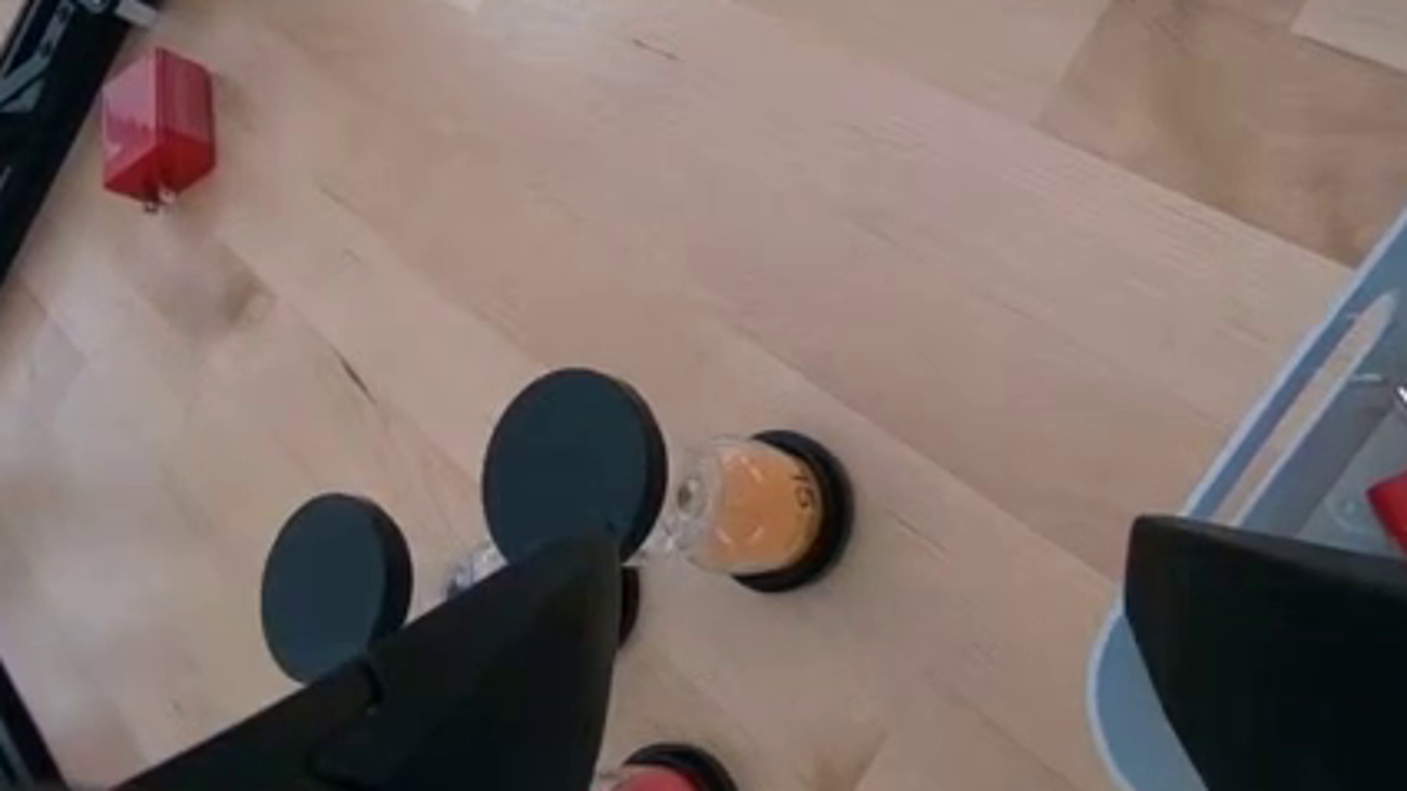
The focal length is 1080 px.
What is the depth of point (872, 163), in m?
0.32
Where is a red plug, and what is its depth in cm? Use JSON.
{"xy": [153, 114], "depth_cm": 48.2}
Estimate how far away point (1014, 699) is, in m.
0.27
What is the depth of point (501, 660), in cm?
7.3
